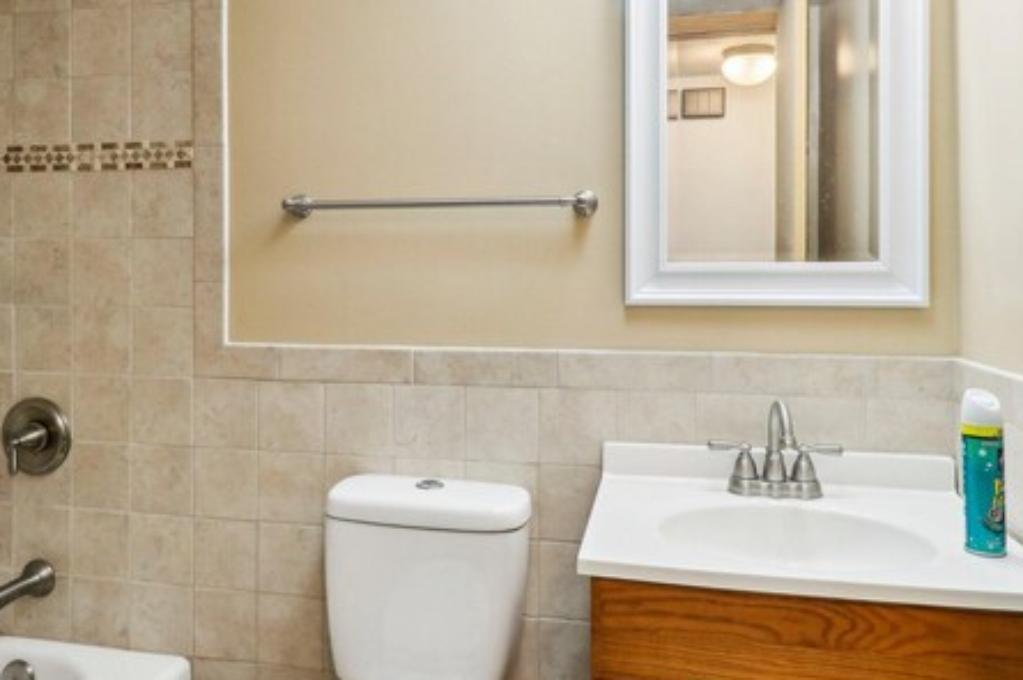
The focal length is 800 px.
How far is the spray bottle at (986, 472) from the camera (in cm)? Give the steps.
Edges: (982, 389), (986, 557)
Physical size ≈ 24.9 cm
Apparent size = √((986 - 982)² + (557 - 389)²) = 168 px
Distance from the camera = focal length · physical size / apparent size = 800 · 24.9 / 168 = 118.6 cm
